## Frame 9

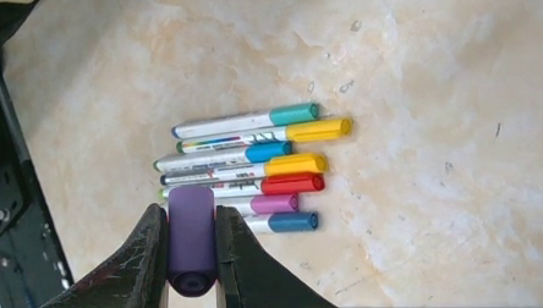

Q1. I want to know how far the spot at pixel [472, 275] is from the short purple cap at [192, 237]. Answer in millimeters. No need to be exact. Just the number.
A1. 201

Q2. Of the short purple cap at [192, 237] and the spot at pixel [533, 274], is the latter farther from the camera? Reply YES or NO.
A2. YES.

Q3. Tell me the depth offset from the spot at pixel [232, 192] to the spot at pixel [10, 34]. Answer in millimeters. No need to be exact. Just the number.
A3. 206

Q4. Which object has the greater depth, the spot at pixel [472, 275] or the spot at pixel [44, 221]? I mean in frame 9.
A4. spot at pixel [44, 221]

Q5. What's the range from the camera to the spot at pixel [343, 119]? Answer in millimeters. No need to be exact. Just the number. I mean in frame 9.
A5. 326

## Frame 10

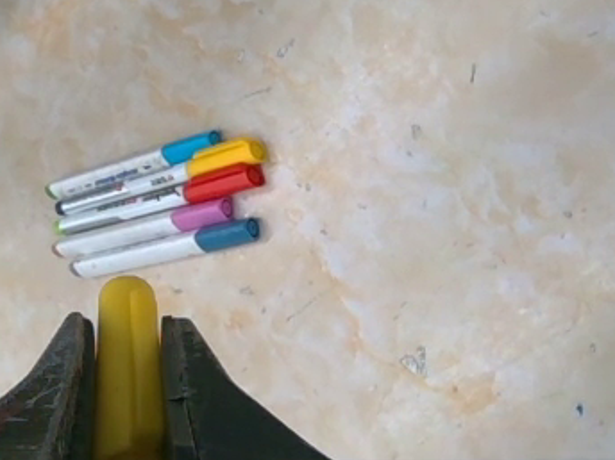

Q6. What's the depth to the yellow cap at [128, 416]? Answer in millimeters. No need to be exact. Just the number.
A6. 115

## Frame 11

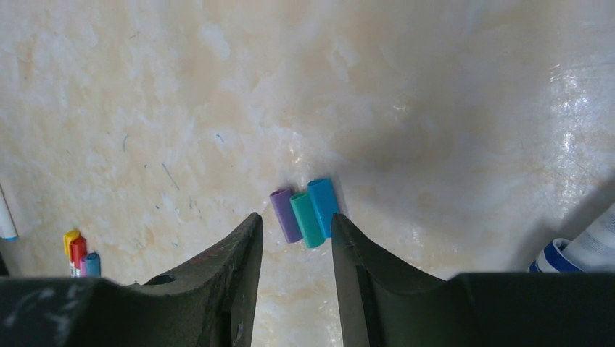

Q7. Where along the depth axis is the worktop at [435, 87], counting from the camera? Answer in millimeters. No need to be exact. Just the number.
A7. 128

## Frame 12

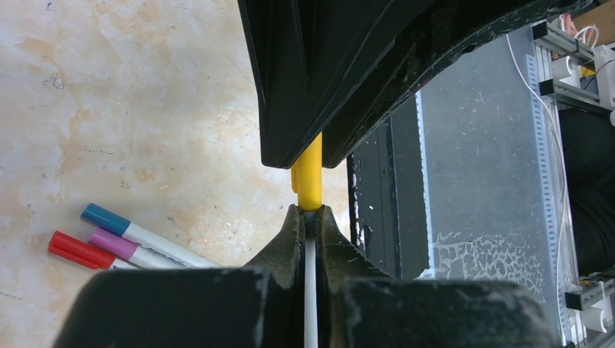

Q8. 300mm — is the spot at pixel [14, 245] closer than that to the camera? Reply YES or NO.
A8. YES.

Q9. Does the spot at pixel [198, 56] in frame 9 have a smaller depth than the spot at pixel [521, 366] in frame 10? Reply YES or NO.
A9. NO.

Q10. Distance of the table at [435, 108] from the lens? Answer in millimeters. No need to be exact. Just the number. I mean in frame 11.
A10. 131

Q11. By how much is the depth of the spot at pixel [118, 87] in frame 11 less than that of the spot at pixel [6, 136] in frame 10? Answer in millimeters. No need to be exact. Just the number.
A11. 238

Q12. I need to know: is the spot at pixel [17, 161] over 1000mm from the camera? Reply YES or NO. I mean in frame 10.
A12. NO.

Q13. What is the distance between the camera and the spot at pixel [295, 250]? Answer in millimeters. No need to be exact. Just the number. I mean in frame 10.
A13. 358

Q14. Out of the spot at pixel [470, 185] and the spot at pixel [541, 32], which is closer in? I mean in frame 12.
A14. spot at pixel [470, 185]

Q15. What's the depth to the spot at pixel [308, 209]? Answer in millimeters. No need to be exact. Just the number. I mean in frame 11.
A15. 168

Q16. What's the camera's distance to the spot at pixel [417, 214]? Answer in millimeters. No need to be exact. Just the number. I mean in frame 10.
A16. 330

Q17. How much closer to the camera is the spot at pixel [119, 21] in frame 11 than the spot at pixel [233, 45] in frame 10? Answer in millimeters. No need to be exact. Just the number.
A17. 173

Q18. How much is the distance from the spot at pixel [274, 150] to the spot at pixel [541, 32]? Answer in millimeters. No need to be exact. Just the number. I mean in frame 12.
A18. 788

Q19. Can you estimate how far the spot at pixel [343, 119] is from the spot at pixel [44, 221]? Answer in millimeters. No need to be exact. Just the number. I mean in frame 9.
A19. 336

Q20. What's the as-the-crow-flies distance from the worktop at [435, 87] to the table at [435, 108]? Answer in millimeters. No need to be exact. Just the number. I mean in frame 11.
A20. 9

